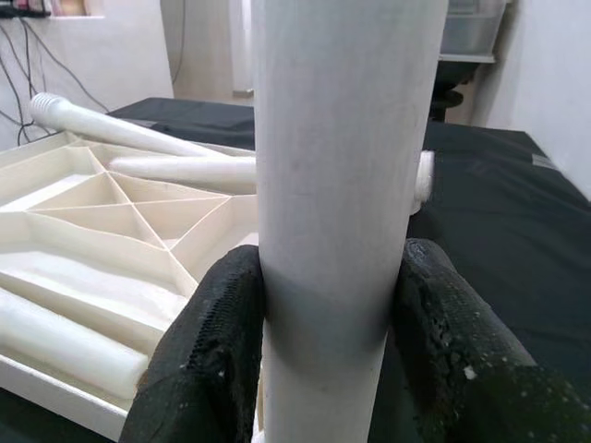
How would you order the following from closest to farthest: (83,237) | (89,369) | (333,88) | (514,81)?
(333,88)
(89,369)
(83,237)
(514,81)

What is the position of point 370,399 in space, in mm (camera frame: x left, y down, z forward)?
(-20, 48, 98)

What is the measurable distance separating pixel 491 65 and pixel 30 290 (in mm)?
1101

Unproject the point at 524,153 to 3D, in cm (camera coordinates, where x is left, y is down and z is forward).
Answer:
(-32.1, -8.8, 52.3)

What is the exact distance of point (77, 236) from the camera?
27.3 cm

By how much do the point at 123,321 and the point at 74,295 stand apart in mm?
40

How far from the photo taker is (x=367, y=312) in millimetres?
80

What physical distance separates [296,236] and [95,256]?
245 millimetres

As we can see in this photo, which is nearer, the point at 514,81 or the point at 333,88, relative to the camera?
the point at 333,88

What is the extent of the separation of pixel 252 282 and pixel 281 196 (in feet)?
0.067

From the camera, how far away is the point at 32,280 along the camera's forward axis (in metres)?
0.237

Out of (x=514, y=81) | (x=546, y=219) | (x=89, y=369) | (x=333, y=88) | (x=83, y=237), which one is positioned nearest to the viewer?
(x=333, y=88)

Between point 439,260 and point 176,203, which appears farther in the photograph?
point 176,203

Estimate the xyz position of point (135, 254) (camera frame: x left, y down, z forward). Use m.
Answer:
(0.113, 0.026, 0.262)

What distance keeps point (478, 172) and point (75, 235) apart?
438 mm

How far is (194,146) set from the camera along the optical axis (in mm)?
377

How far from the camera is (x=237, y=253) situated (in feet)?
0.290

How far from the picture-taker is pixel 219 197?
0.320 m

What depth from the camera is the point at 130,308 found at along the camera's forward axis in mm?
228

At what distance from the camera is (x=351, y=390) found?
91 millimetres

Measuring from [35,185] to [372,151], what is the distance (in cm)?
41.0

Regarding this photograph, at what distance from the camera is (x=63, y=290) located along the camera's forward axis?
232mm

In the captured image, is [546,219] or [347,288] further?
[546,219]
